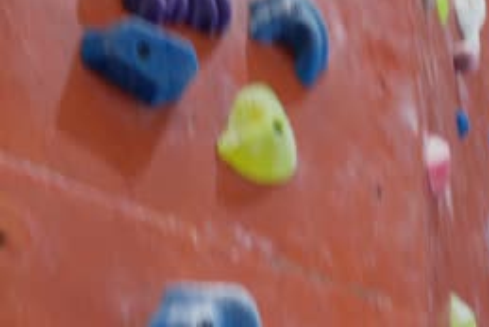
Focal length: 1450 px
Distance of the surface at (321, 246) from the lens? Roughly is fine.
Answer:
The depth at the surface at (321, 246) is 261 centimeters.
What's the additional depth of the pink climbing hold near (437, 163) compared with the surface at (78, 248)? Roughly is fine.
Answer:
The front-to-back separation from the surface at (78, 248) back to the pink climbing hold near (437, 163) is 103 centimeters.
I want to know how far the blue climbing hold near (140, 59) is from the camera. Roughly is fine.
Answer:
In camera coordinates, the blue climbing hold near (140, 59) has a depth of 219 centimeters.
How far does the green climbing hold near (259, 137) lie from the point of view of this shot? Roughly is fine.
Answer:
From the viewpoint of this photo, the green climbing hold near (259, 137) is 245 centimeters away.
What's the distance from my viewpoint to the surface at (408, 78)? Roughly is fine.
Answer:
The distance from the camera to the surface at (408, 78) is 303 centimeters.
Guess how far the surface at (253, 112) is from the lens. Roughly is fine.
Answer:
Measured from the camera, the surface at (253, 112) is 246 centimeters away.
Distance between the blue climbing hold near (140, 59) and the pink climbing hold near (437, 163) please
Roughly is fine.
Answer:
A straight line from the blue climbing hold near (140, 59) to the pink climbing hold near (437, 163) would be 104 centimeters long.
